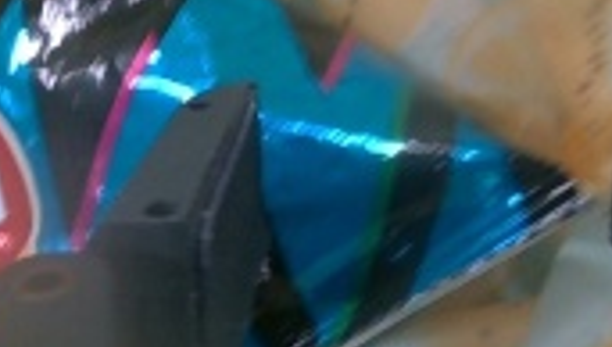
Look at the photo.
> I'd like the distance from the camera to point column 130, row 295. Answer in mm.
approximately 73 mm
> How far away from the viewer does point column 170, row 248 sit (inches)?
approximately 2.8 in
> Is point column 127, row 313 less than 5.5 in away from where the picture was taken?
yep
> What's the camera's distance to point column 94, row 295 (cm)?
approximately 6.7 cm
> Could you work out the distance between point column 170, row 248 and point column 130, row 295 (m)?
approximately 0.006 m
